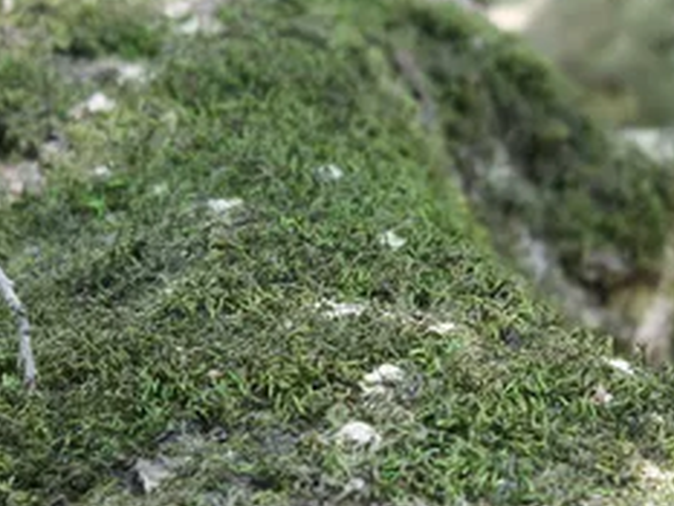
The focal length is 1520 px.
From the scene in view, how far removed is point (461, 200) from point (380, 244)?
2.58 feet

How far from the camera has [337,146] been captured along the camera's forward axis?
2818 millimetres

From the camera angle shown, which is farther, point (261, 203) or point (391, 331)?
point (261, 203)

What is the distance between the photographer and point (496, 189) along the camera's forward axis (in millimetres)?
3580

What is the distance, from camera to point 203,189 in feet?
8.40

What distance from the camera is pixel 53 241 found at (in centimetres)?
248

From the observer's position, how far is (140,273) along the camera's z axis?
2.28 m

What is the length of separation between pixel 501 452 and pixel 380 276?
0.49m

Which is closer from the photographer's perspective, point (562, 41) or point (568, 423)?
point (568, 423)

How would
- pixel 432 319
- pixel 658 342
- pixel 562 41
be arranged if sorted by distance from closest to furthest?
pixel 432 319, pixel 658 342, pixel 562 41

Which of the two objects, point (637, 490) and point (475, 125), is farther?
point (475, 125)

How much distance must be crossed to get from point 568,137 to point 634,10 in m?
2.59

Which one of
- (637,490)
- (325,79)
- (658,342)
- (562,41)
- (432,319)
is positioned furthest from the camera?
(562,41)

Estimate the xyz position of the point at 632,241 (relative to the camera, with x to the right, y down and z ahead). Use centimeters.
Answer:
(73, -3, 380)

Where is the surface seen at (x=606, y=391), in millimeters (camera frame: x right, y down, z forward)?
(354, 182, 2022)

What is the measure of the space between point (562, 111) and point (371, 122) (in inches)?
38.5

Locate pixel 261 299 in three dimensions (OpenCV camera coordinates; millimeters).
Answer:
(-107, 65, 2164)

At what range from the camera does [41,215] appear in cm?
258

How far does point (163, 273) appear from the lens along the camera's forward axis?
7.48ft

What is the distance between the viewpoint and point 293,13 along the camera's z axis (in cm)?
333

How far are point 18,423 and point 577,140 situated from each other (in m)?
2.17

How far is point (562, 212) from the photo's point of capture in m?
3.69

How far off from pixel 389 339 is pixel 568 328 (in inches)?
13.4
